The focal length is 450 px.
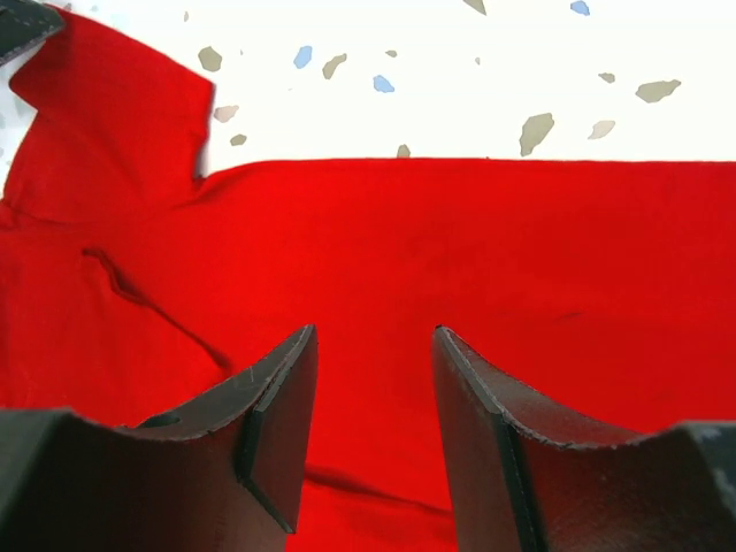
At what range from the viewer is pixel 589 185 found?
23.2 cm

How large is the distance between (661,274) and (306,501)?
0.261m

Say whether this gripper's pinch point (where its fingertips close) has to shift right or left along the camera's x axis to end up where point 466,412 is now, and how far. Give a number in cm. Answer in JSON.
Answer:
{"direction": "right", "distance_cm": 2.0}

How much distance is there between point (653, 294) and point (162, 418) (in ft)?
0.766

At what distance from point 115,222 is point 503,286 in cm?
28.6

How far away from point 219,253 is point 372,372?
0.438 feet

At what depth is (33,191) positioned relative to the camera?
36.5 cm

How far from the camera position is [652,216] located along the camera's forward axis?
22.4cm

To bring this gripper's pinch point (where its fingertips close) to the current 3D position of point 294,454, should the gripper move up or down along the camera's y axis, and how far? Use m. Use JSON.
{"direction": "down", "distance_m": 0.024}

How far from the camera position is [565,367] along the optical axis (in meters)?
0.246

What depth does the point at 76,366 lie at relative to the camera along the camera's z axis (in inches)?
14.44

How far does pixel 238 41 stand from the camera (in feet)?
0.959

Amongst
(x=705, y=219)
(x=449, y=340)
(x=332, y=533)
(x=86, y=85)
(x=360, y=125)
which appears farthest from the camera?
(x=86, y=85)

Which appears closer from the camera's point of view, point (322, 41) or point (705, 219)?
point (705, 219)

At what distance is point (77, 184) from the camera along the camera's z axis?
34.9 centimetres

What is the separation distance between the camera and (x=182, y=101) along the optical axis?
0.306 meters

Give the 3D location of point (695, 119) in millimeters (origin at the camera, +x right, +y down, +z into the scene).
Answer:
(153, -79, 215)

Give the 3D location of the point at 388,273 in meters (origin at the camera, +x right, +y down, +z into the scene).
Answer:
(0.007, -0.006, 0.273)

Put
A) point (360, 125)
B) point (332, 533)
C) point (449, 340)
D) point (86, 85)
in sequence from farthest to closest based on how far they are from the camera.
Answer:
point (86, 85)
point (332, 533)
point (360, 125)
point (449, 340)

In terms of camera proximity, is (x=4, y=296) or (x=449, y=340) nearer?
(x=449, y=340)

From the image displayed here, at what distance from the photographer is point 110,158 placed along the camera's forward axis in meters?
0.334

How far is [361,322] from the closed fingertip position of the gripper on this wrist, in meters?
0.133

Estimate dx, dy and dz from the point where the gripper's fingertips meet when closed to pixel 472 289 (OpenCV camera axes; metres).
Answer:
(0.055, -0.014, 0.109)

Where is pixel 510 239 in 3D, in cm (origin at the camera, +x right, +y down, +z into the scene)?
(7.3, -2.4, 24.8)

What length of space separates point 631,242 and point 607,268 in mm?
17

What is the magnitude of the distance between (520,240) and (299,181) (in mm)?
139

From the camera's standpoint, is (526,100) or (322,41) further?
(322,41)
